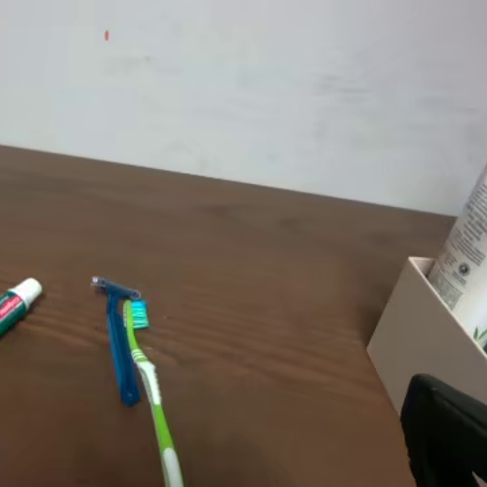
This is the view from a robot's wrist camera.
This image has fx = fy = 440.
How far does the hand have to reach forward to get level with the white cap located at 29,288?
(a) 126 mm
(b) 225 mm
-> (b)
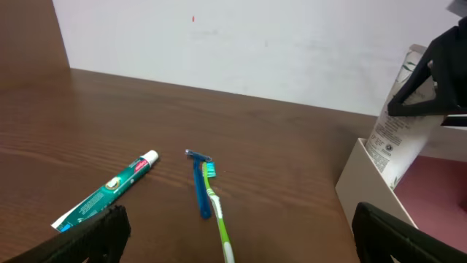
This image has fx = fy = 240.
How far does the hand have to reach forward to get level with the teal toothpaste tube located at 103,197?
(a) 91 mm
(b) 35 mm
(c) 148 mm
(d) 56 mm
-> (c)
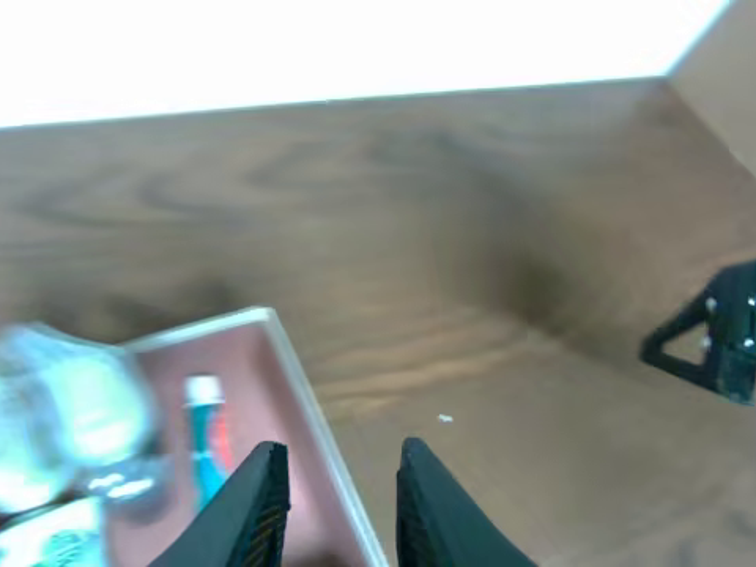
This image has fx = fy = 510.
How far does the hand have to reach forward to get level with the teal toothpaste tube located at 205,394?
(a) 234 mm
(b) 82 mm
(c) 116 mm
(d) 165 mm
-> (a)
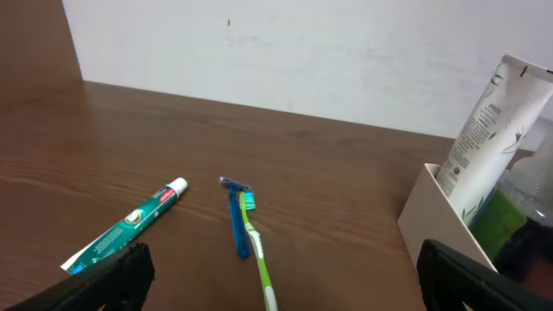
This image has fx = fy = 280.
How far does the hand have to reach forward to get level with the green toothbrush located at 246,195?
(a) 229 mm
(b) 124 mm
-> (a)
